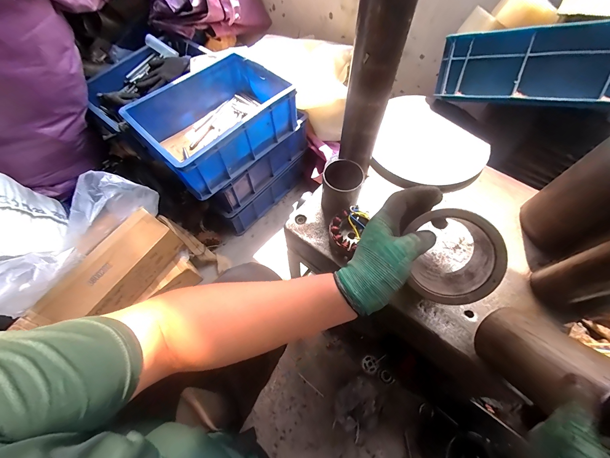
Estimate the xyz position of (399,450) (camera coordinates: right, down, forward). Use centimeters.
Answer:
(24.3, 57.2, 68.4)

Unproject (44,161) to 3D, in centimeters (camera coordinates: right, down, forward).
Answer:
(-75.9, -19.7, 77.2)

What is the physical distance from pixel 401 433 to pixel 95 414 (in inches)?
29.14

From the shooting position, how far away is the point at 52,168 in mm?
809

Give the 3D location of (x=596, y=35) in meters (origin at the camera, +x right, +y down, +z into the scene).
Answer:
(0.462, -0.307, 0.420)

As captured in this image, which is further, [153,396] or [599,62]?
[599,62]

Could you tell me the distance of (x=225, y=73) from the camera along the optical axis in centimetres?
82.2

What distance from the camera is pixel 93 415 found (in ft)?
0.767

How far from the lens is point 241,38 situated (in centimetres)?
102.4

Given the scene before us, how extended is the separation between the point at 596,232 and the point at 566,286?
0.090 metres

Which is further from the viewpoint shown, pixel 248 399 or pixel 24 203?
pixel 24 203

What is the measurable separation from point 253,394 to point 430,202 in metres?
0.414

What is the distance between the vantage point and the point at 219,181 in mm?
718

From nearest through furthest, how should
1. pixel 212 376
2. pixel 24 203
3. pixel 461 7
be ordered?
pixel 212 376
pixel 24 203
pixel 461 7

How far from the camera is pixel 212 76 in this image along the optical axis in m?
0.798

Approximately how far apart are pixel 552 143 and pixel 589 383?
535 millimetres

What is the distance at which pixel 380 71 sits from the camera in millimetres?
356

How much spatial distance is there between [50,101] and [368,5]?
2.550 ft

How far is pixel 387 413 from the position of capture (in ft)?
2.353

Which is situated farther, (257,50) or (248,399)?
(257,50)

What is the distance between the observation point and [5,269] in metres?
0.552

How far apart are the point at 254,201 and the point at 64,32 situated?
598 mm

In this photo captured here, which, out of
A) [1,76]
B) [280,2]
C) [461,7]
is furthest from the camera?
[280,2]
